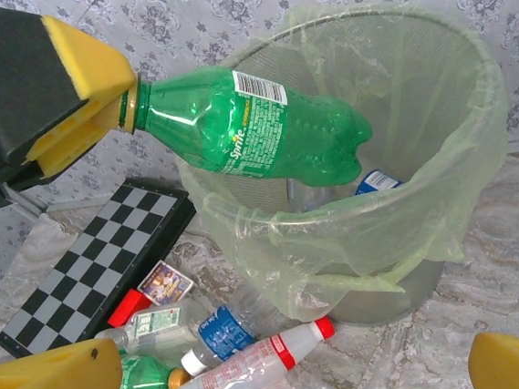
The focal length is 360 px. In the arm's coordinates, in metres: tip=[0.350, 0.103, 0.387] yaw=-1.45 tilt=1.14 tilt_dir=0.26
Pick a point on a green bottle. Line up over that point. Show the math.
Green bottle: pixel (263, 127)
Where the gripper would land: below the picture
Gap right in the picture ≈ -0.021 m
Gap up in the picture ≈ 0.126 m
Picture right, in the arm's axes = (cos(yaw), sin(yaw)) = (cos(-1.45), sin(-1.45)) = (0.121, -0.993)
Picture up, in the arm's axes = (-sin(yaw), cos(yaw)) = (0.993, 0.121)
Move = gap right · picture right + gap up · picture up = -0.021 · (0.121, -0.993) + 0.126 · (0.993, 0.121) = (0.123, 0.036) m
Target = tip + move = (0.350, 0.103) + (0.123, 0.036) = (0.473, 0.139) m
Length of the move = √(0.123² + 0.036²) = 0.128 m
Lined up before moving (within 0.02 m)? 0.128 ≥ 0.02, so no
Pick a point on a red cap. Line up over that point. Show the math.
Red cap: pixel (325, 327)
Where the gripper would land: below the picture
Gap right in the picture ≈ -0.060 m
Gap up in the picture ≈ 0.143 m
Picture right, in the arm's axes = (cos(yaw), sin(yaw)) = (cos(-1.45), sin(-1.45)) = (0.121, -0.993)
Picture up, in the arm's axes = (-sin(yaw), cos(yaw)) = (0.993, 0.121)
Move = gap right · picture right + gap up · picture up = -0.060 · (0.121, -0.993) + 0.143 · (0.993, 0.121) = (0.135, 0.077) m
Target = tip + move = (0.350, 0.103) + (0.135, 0.077) = (0.485, 0.180) m
Length of the move = √(0.135² + 0.077²) = 0.155 m
Lined up before moving (within 0.02 m)? 0.155 ≥ 0.02, so no
